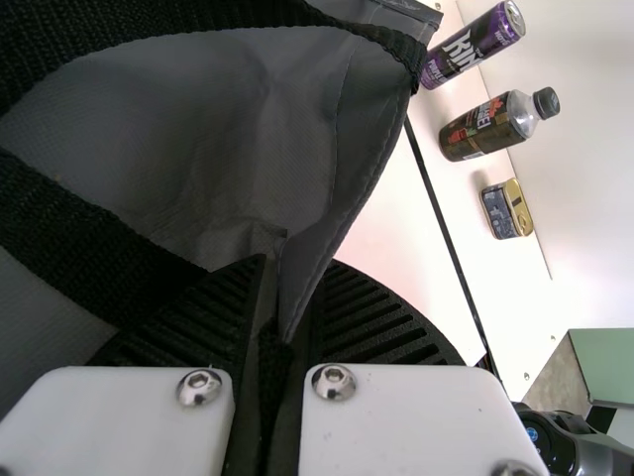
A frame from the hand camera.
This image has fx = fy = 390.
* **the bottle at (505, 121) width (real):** 2.8 in
